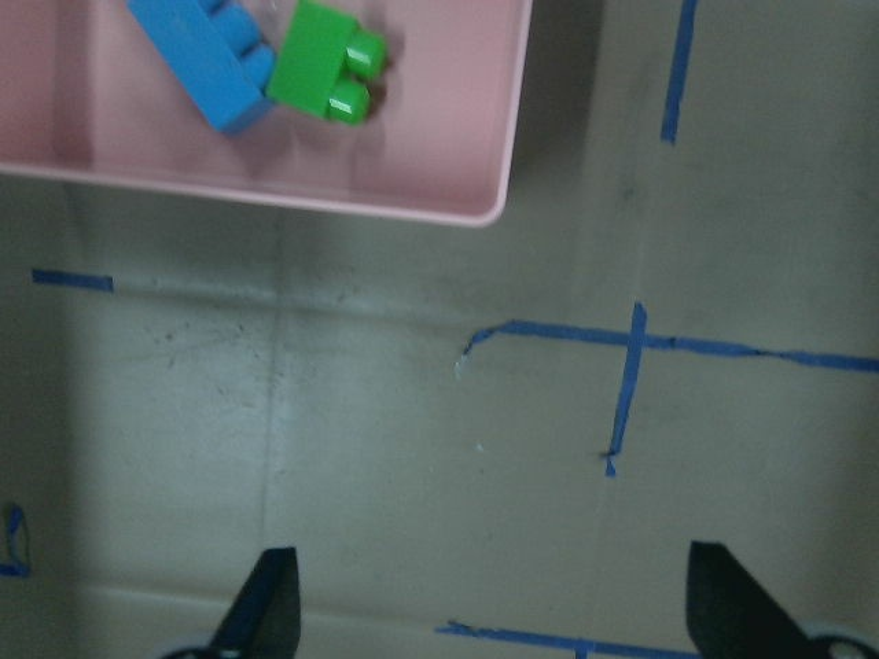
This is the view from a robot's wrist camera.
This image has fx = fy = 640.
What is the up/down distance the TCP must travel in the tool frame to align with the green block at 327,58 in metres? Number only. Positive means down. -0.197
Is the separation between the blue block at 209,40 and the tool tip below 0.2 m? nope
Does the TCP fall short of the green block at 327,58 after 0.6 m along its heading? nope
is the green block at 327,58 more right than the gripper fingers nope
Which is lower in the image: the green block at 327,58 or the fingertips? the fingertips
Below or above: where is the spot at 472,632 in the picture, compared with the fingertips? below
